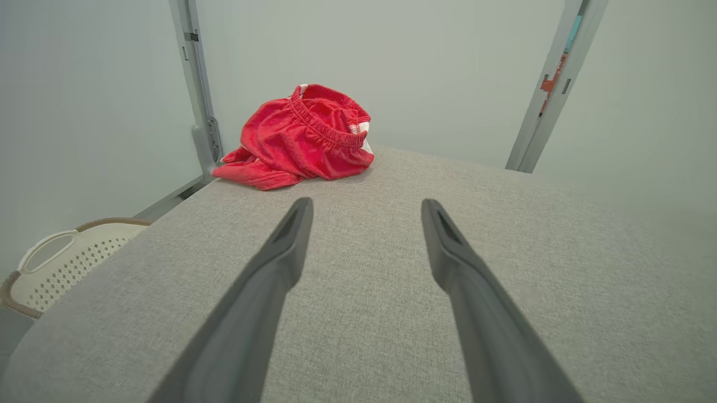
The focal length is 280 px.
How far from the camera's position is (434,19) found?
647mm

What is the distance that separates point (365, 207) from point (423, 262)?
0.328 ft

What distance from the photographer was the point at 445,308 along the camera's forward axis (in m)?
0.22

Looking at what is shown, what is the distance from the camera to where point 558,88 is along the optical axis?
647mm

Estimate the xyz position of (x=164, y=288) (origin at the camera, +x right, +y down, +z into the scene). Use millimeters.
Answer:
(-168, 84, 227)

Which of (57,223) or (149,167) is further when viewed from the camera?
(149,167)

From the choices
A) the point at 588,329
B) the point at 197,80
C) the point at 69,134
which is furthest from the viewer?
the point at 197,80

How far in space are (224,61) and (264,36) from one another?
0.559 ft

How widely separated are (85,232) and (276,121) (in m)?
0.57

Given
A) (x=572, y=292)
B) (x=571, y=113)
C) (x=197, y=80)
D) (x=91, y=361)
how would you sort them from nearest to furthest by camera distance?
1. (x=91, y=361)
2. (x=572, y=292)
3. (x=571, y=113)
4. (x=197, y=80)

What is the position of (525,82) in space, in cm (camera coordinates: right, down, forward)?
(40.3, -26.3, 65.9)

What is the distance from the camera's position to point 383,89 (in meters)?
0.76

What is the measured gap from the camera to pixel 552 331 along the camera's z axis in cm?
21.1

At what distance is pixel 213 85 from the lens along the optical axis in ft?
2.95

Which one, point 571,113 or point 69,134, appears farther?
point 571,113

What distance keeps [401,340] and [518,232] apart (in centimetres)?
19.3

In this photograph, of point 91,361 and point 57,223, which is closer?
point 91,361

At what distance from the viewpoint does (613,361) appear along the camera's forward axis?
0.19 metres

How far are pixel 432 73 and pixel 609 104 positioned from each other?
1.392 feet

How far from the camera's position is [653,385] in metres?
0.18

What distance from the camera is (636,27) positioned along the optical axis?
0.55m

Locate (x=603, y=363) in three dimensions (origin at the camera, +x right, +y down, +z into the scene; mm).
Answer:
(180, 130, 192)

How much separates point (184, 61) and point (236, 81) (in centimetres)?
15.4
